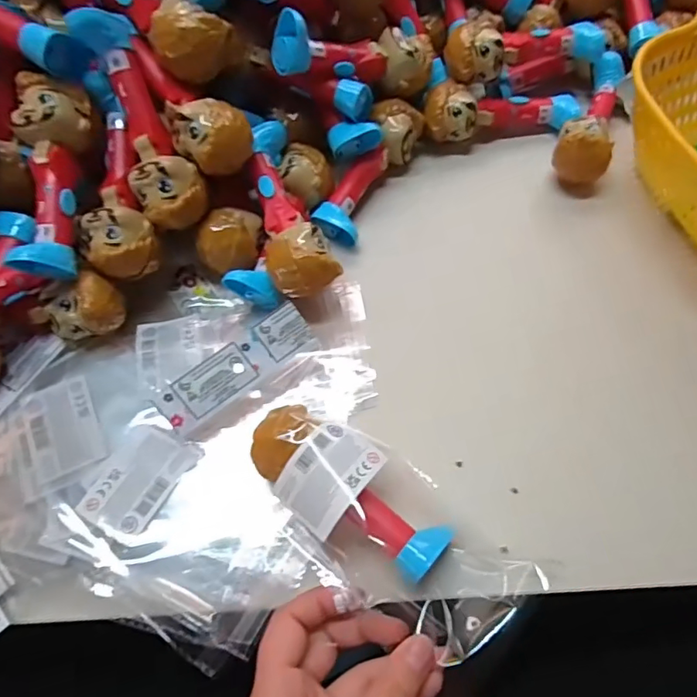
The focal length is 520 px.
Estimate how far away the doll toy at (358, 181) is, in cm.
39.2
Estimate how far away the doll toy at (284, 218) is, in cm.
35.9
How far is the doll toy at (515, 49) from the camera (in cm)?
41.3
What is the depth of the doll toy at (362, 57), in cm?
37.0
